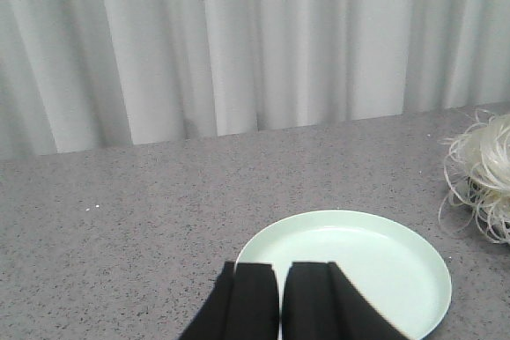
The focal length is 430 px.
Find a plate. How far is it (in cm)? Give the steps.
Position in the image: (394, 268)
Edges: (257, 233), (450, 296)
Size in the image = sqrt((450 - 257)^2 + (296 - 233)^2) = 203 px
True size: about 18.1 cm
Depth = focal length * true size / size in the image = 430 * 18.1 / 203 = 38.3 cm
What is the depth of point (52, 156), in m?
0.659
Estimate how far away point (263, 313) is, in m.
0.092
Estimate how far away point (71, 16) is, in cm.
59.5
